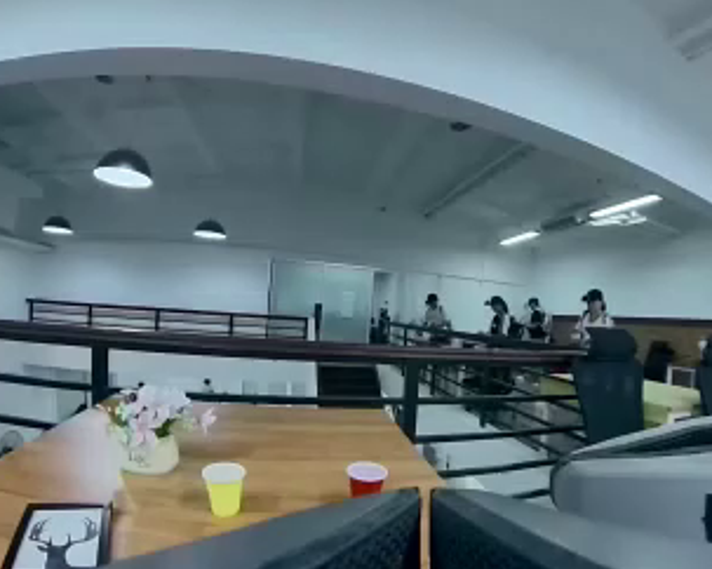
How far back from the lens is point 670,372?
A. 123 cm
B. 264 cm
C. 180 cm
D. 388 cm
D.
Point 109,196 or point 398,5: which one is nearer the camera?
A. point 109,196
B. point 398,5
B.
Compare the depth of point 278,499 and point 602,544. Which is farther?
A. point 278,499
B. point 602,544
A.
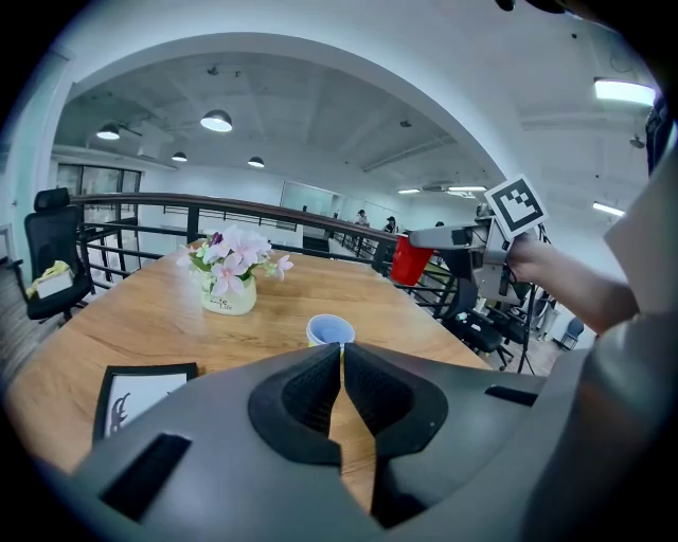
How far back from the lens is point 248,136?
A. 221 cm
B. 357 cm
B.
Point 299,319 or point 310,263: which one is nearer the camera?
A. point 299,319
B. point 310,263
A.
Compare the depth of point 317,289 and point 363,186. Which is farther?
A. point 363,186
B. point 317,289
A.
